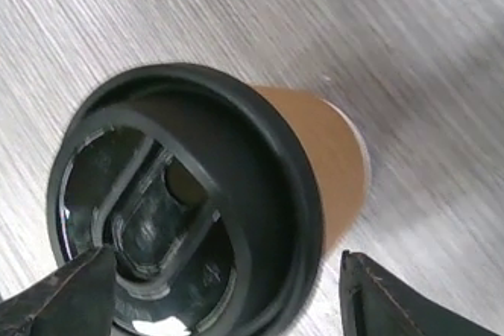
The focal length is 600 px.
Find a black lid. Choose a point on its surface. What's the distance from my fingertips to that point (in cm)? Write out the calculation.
Where the fingertips would meet: pixel (223, 264), depth ≈ 14.9 cm
Black lid: pixel (179, 171), depth ≈ 15.0 cm
Forward = object depth - fingertip depth = 15.0 - 14.9 = 0.1 cm
Right of the fingertips ≈ -1.1 cm
Down from the fingertips ≈ -2.3 cm
Total distance = √(forward² + right² + down²) = √(0.1² + (-1.1)² + (-2.3)²) = 2.6 cm
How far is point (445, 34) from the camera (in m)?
0.207
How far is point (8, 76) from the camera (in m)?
0.326
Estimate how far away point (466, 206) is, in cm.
21.6
